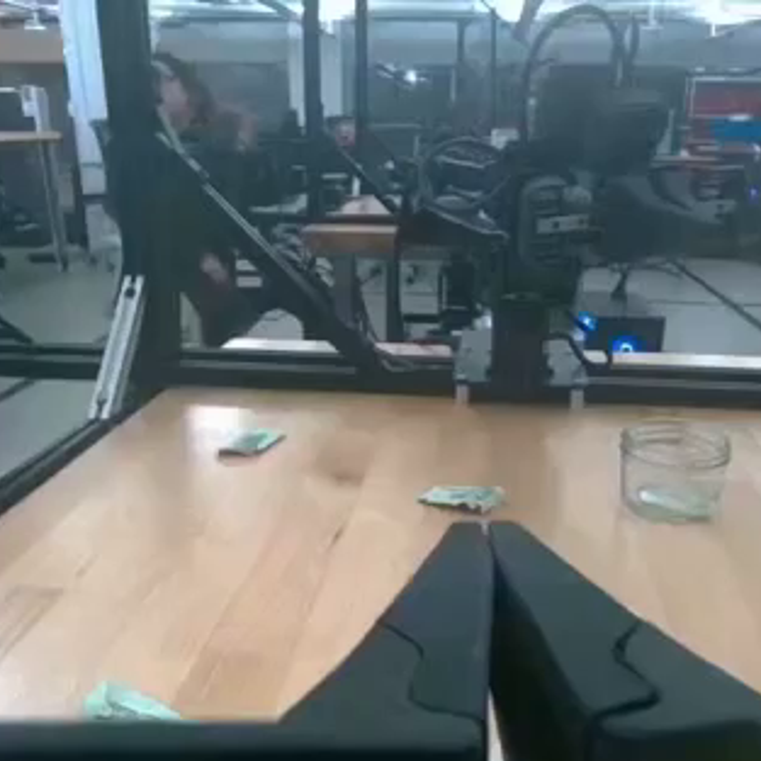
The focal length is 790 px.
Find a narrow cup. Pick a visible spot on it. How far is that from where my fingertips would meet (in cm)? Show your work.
Where the fingertips would meet: pixel (489, 572), depth: about 10.9 cm
Narrow cup: pixel (677, 470), depth: about 51.6 cm
Ahead = object depth - fingertip depth = 51.6 - 10.9 = 40.7 cm
Right of the fingertips: about 16.3 cm
Down from the fingertips: about 0.2 cm
Straight-line distance = sqrt(ahead^2 + right^2 + down^2) = sqrt(40.7^2 + 16.3^2 + 0.2^2) = 43.8 cm
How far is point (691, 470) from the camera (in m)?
0.51
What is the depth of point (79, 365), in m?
0.80
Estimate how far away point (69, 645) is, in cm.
39.1
